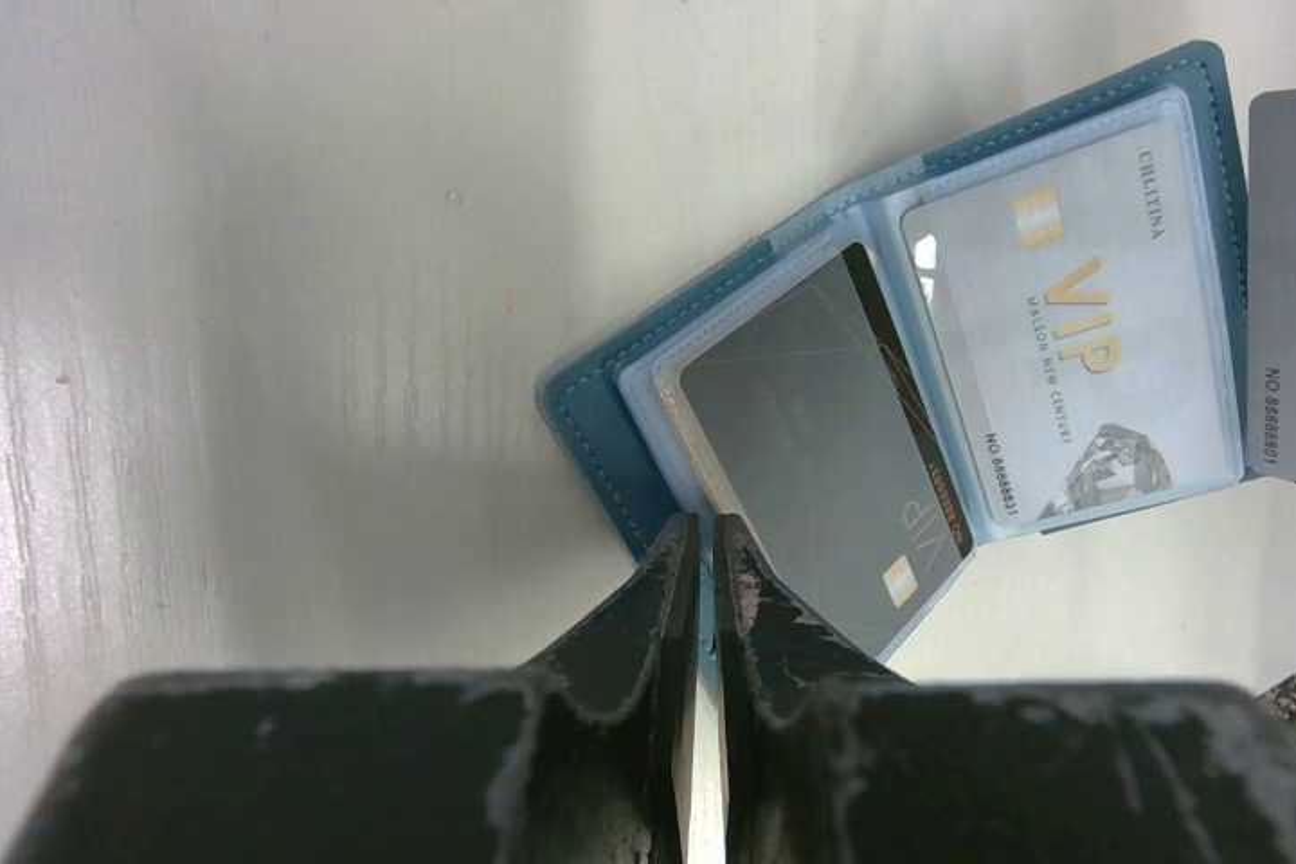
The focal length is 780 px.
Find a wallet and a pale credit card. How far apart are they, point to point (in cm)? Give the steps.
Wallet: pixel (940, 378), depth ≈ 17.8 cm
Pale credit card: pixel (1077, 324), depth ≈ 16.6 cm
Difference in the image plane ≈ 2.8 cm
Depth difference = 17.8 - 16.6 = 1.2 cm
Distance = √(difference in the image plane² + depth difference²) = √(2.8² + 1.2²) = 3.0 cm
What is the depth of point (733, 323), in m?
0.15
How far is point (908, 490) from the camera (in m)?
0.18
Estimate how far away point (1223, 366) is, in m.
0.16
